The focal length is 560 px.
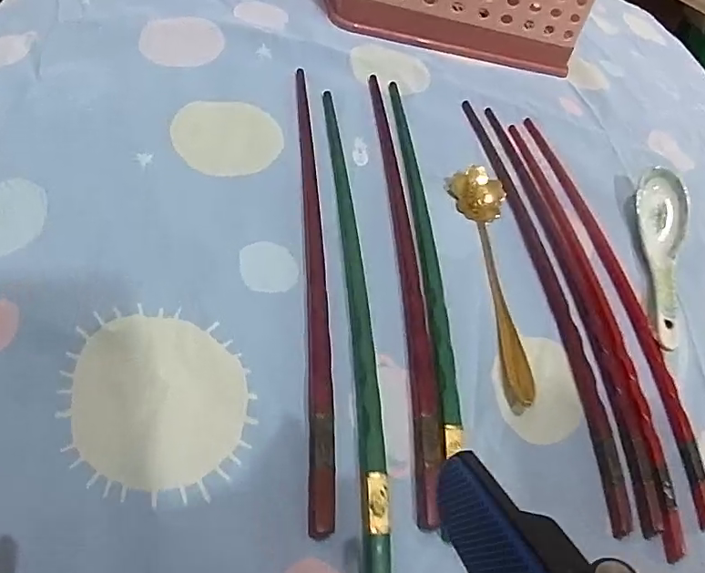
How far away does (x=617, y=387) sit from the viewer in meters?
0.22

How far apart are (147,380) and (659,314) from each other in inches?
9.06

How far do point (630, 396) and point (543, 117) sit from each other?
0.604 ft

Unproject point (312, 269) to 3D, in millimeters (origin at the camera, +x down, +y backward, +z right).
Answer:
(-7, -217, -15)

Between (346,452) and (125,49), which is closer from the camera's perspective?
(346,452)

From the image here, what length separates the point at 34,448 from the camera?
15.0cm

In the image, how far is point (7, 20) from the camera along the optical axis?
0.928 feet

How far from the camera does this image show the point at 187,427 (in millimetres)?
169

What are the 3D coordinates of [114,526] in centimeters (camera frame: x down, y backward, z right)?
(7.2, -14.5, -6.8)

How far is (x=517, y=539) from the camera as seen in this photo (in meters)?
0.09

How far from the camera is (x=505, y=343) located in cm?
21.8

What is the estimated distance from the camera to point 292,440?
176mm

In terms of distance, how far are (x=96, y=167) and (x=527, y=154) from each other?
0.22 m

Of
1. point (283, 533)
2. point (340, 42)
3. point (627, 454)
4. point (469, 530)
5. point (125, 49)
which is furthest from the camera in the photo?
point (340, 42)

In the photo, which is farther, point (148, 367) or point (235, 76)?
point (235, 76)

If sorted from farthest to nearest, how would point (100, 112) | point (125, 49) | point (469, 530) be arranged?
1. point (125, 49)
2. point (100, 112)
3. point (469, 530)

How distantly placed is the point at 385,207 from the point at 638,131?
237 mm

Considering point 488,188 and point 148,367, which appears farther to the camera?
point 488,188

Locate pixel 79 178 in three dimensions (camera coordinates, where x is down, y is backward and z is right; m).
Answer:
(-0.048, -0.216, -0.115)

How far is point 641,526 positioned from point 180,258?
212 mm

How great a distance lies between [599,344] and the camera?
22.9cm

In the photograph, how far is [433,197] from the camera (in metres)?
0.26

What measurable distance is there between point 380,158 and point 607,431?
0.16 m
